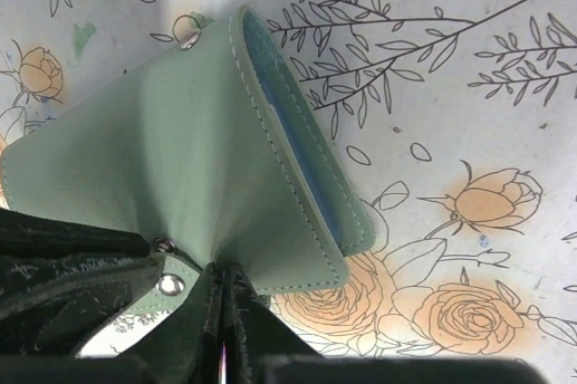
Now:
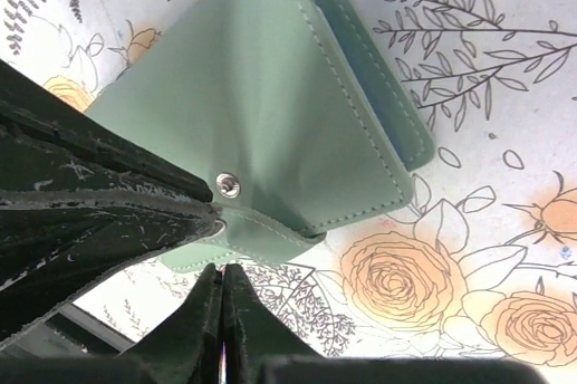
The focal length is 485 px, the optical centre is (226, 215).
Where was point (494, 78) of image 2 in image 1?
[390, 70]
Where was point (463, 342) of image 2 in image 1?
[399, 339]
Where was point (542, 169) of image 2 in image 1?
[450, 159]
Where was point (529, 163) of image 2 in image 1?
[436, 154]
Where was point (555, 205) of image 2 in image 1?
[466, 195]
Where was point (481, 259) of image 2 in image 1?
[405, 255]
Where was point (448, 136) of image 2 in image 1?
[353, 134]
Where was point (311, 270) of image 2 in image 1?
hidden
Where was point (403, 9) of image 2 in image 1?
[290, 6]
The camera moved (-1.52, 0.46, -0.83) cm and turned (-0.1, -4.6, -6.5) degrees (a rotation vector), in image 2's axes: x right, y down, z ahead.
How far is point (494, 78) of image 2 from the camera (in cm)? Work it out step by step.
In image 1: (390, 70)
Lens distortion: small
With the camera's turn undone = (390, 70) rotated by (0.1, 4.6, 6.5) degrees = (451, 87)
Disparity in x = 451 − 494 = -43 px
Pixels from centre = 451 − 226 = 225 px
Depth = (focal length × move right − pixels from centre × move ahead) ÷ disparity = (485 × (-1.52) − 225 × (-0.83)) ÷ (-43) = (-737.2 − (-186.75)) ÷ (-43) = -550.45 ÷ (-43) = 12.8 cm
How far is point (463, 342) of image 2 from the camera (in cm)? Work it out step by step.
In image 1: (399, 339)
Lens distortion: small
With the camera's turn undone = (399, 339) rotated by (0.1, 4.6, 6.5) degrees = (428, 364)
Disparity in x = 428 − 463 = -35 px
Pixels from centre = 428 − 226 = 202 px
Depth = (focal length × move right − pixels from centre × move ahead) ÷ disparity = (485 × (-1.52) − 202 × (-0.83)) ÷ (-35) = (-737.2 − (-167.66)) ÷ (-35) = -569.54 ÷ (-35) = 16.3 cm
